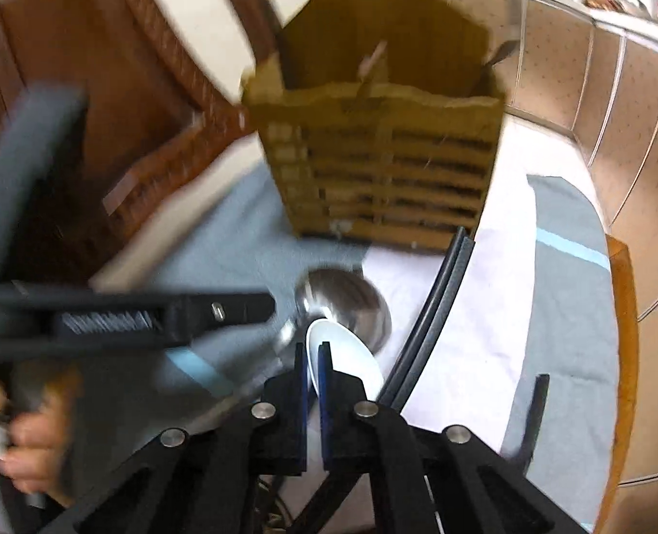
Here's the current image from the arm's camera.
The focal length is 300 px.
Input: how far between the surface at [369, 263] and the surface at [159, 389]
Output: It's about 17.2 cm.
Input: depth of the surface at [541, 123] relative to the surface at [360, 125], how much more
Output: by 101.1 cm
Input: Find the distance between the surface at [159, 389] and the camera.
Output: The surface at [159, 389] sits about 16.4 cm away.
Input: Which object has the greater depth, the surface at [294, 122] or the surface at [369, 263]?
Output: Looks like the surface at [369, 263].
